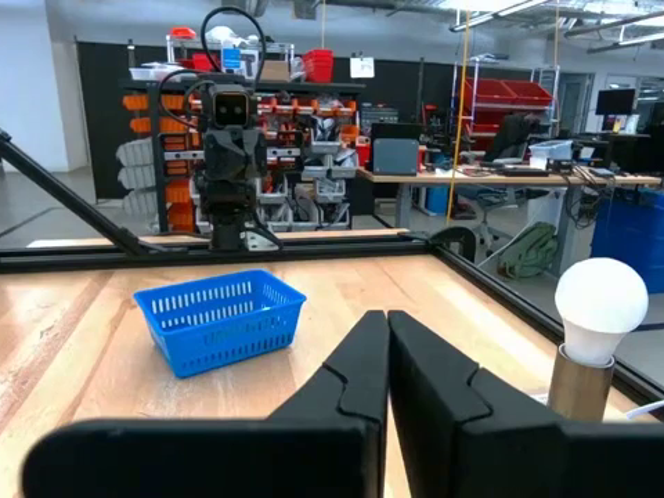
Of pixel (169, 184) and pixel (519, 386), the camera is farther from pixel (169, 184).
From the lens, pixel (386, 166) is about 2.28 meters away.
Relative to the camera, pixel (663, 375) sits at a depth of 1.83 meters.
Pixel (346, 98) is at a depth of 2.24 meters.
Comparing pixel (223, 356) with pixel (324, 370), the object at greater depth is pixel (223, 356).
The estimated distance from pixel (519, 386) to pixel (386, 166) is 1.94 meters.
